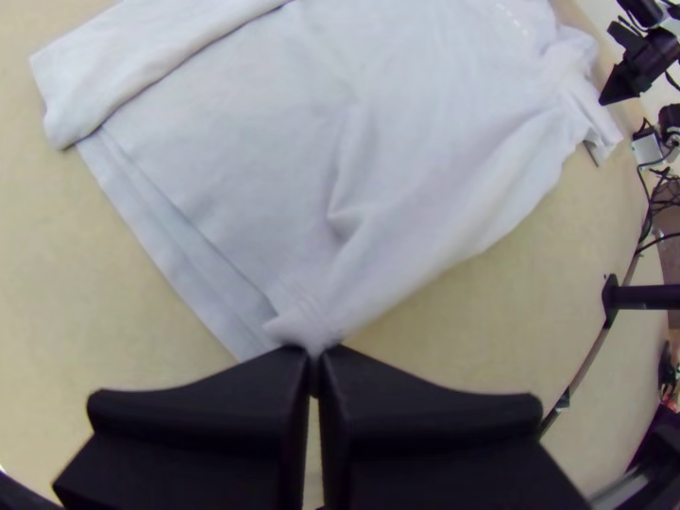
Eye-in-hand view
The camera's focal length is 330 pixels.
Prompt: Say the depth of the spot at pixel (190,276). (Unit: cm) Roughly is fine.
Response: 18

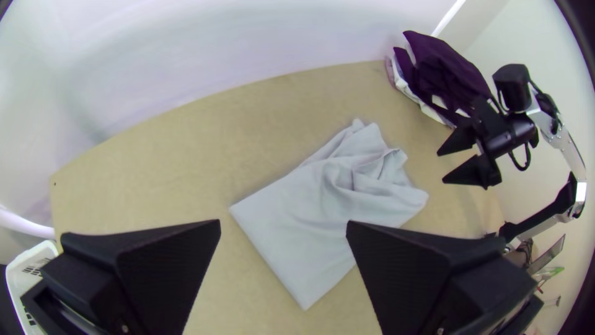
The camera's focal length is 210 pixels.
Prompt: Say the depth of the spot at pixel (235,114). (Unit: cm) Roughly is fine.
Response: 39

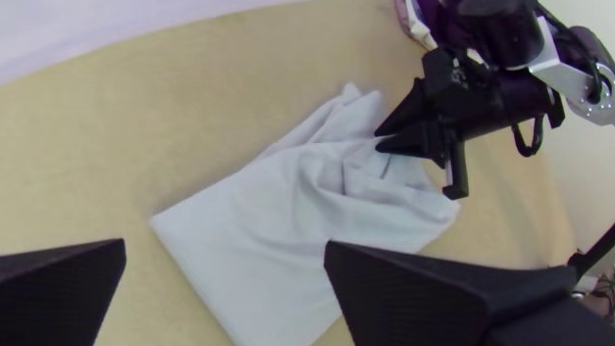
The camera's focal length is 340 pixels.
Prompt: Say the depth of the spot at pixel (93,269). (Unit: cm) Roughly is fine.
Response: 7

